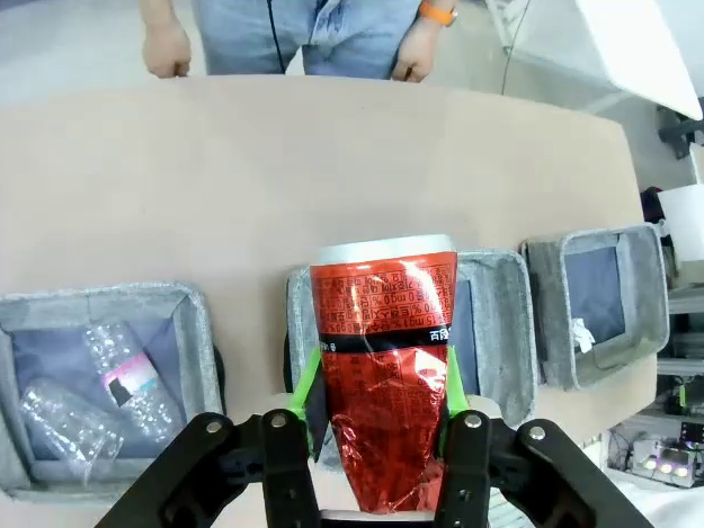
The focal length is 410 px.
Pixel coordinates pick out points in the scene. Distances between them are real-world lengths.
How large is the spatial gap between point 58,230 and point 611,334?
2.768ft

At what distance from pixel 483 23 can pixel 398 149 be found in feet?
5.926

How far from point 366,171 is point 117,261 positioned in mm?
320

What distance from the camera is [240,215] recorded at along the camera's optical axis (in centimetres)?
45.6

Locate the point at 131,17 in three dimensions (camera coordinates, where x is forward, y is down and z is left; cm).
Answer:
(125.7, -98.8, 88.6)

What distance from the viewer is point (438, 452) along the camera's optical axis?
0.406 feet

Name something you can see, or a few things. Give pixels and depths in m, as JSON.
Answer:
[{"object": "red can", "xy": [385, 378], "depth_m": 0.119}]

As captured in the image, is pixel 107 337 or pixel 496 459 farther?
pixel 107 337

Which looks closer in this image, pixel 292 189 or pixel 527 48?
pixel 292 189

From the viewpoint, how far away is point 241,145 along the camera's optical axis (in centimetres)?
46.4

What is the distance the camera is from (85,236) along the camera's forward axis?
39.8cm

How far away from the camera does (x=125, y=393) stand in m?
0.350

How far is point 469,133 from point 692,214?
51.06 inches

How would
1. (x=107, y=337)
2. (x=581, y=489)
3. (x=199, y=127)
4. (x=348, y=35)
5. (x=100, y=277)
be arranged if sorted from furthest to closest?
(x=348, y=35)
(x=199, y=127)
(x=100, y=277)
(x=107, y=337)
(x=581, y=489)

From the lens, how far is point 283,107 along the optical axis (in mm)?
484

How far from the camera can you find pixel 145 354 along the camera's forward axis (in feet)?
1.314

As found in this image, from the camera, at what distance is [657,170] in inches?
86.65

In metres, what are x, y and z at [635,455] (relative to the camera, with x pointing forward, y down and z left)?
(1.552, 0.965, -1.434)
